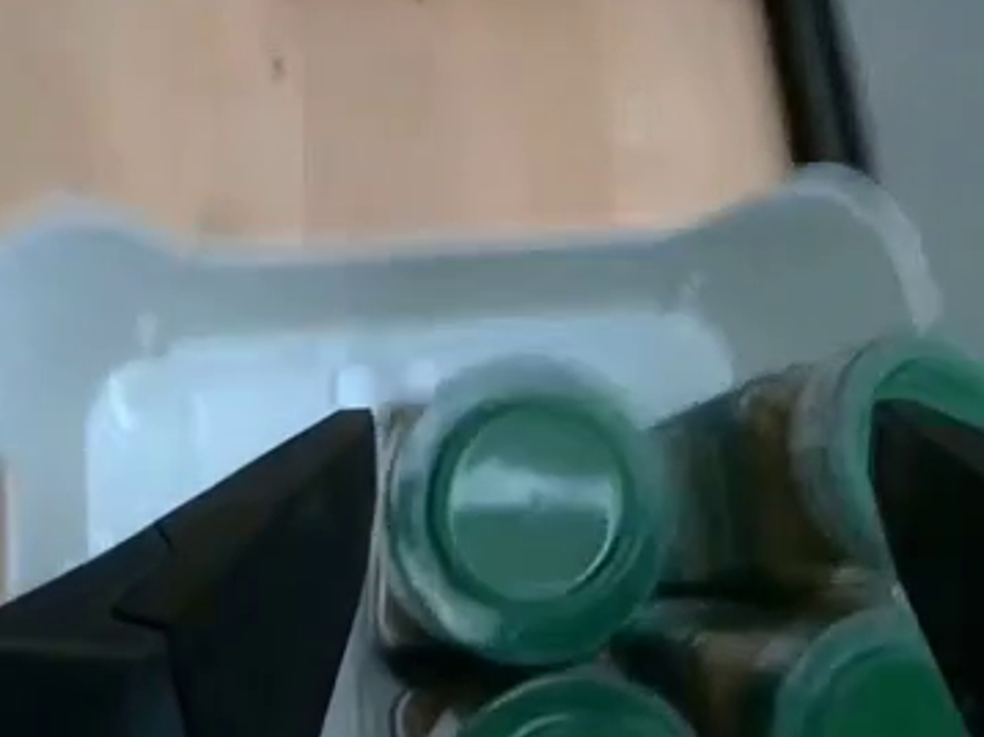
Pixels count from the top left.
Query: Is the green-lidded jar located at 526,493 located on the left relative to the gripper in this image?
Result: Yes.
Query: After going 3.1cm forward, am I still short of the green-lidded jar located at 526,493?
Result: No.
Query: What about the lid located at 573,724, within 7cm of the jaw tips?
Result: Yes.
